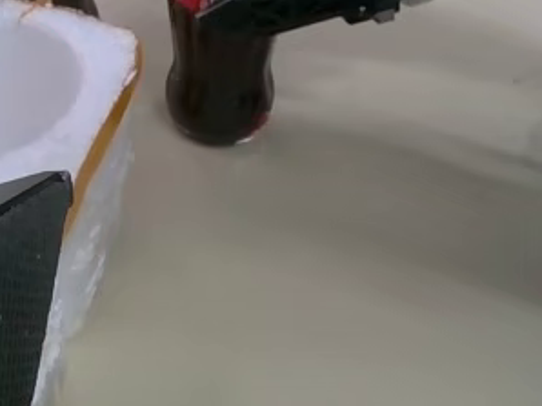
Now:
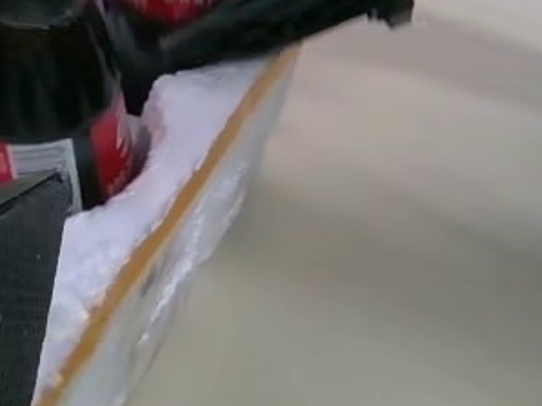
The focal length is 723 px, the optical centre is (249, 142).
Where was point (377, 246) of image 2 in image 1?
[255, 277]
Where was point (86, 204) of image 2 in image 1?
out of view
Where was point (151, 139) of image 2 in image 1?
out of view
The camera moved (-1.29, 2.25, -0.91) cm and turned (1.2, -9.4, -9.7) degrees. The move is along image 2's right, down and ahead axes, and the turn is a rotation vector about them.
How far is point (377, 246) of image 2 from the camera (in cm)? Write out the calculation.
In image 1: (255, 277)
Lens distortion: small
With the camera's turn undone = (255, 277) rotated by (-1.2, 9.4, 9.7) degrees = (350, 304)
Shift in y = 304 - 246 = 58 px
Pixels from centre = 304 - 142 = 162 px
Depth = (focal length * move down - pixels from centre * move ahead) / shift = (723 * 2.25 - 162 * (-0.91)) / 58 = (1626.75 - (-147.42)) / 58 = 1774.17 / 58 = 30.6 cm
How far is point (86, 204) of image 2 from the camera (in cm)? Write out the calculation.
In image 1: out of view, so can't triangulate
Depth by eye: about 20.1 cm
